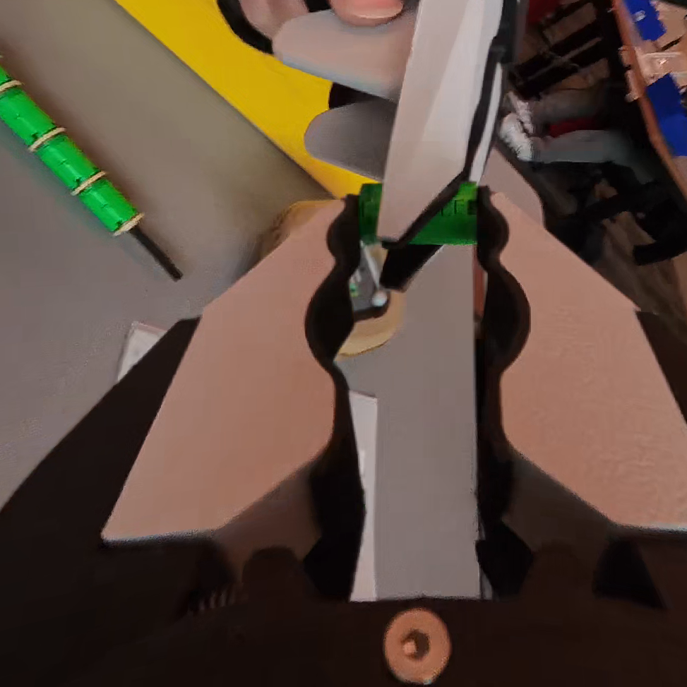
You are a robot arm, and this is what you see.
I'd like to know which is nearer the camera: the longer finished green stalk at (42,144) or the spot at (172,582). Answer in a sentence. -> Of the longer finished green stalk at (42,144) and the spot at (172,582), nearest the camera position is the spot at (172,582).
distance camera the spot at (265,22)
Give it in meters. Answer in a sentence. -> The distance between the lens and the spot at (265,22) is 0.196m.
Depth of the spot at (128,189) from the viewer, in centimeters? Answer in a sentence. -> Looking through the camera, the spot at (128,189) is about 31.6cm away.
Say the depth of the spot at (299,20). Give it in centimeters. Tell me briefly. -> Measured from the camera, the spot at (299,20) is 15.1cm away.
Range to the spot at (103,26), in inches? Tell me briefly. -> From the lens, the spot at (103,26) is about 12.9in away.
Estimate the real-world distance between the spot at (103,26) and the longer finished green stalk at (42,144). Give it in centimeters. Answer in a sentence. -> In the real scene, the spot at (103,26) and the longer finished green stalk at (42,144) are separated by 10.5cm, point to point.
